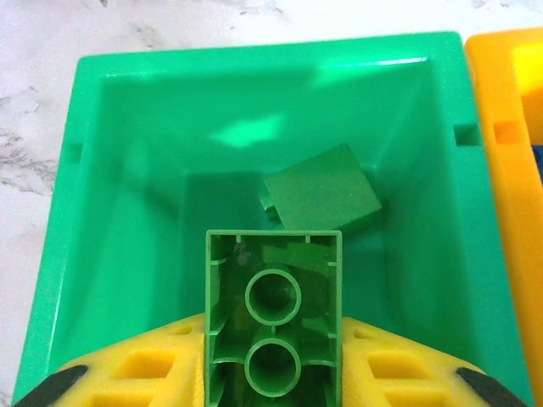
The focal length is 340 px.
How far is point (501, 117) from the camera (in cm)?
8.9
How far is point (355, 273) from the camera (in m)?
0.15
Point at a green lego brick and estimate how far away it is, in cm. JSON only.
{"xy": [274, 281], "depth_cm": 8.5}
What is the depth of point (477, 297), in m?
0.08
